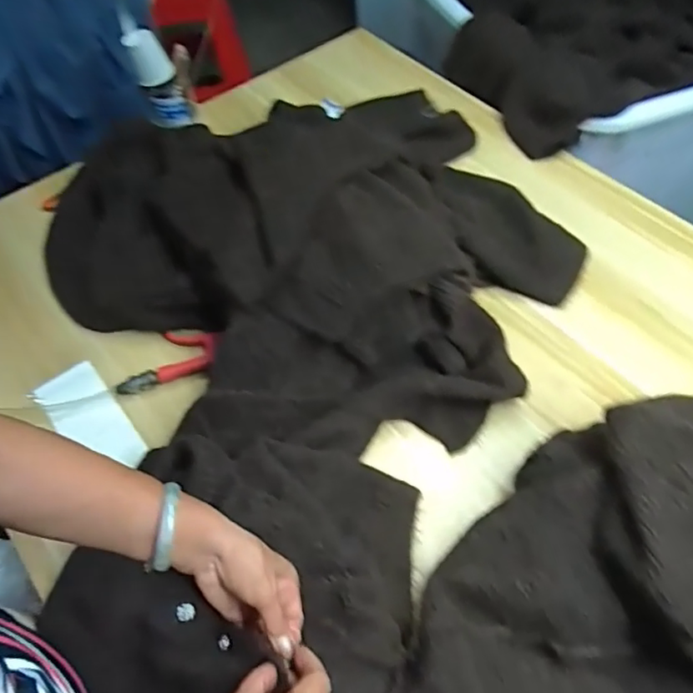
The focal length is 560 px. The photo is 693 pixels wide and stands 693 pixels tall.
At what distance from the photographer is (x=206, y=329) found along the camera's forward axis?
0.743m

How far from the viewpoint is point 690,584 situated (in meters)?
0.452

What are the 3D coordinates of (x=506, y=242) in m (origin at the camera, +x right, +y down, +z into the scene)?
(0.221, -0.144, 0.771)

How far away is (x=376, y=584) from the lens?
1.753 ft

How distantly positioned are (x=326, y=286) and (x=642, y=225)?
0.544 m

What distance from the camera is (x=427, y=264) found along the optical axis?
63.4 centimetres

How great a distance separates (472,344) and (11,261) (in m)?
0.678

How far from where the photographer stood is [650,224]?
0.855 metres

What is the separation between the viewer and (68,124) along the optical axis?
106.7 centimetres

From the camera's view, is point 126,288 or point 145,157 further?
point 145,157

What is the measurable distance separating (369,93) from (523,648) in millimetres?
941

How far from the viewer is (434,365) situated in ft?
2.226

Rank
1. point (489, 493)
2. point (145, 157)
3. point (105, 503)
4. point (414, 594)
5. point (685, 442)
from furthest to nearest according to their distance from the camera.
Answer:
point (145, 157)
point (489, 493)
point (414, 594)
point (685, 442)
point (105, 503)

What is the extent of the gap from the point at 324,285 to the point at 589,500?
0.340 m

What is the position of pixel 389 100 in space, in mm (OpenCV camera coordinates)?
(78, -445, 1010)

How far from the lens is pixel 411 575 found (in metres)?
0.576

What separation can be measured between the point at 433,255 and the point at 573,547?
1.100 feet

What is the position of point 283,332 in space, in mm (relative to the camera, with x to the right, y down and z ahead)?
(-71, -16, 631)

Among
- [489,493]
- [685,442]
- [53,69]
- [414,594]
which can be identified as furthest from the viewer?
[53,69]

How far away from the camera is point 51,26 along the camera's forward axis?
995 mm

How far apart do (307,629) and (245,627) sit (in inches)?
2.33

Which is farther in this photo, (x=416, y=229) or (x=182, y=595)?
(x=416, y=229)
